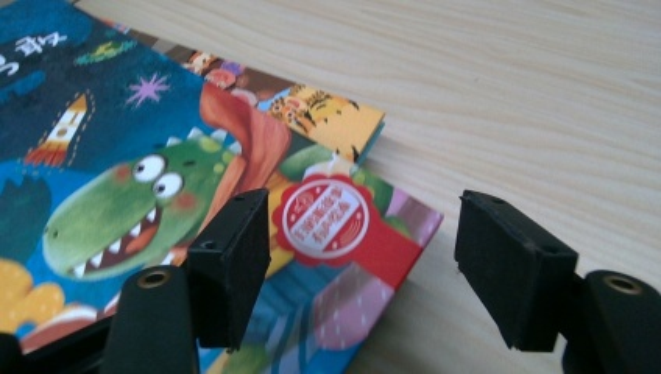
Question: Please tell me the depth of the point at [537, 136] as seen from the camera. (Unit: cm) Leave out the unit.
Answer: 17.9

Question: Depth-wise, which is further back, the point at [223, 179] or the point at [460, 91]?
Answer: point at [460, 91]

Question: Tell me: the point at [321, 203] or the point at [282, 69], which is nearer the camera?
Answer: point at [321, 203]

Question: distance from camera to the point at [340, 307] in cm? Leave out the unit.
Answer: 9.7

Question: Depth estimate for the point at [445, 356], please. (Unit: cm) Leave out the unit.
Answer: 12.8

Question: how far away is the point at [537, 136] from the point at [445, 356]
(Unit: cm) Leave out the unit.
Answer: 12.4

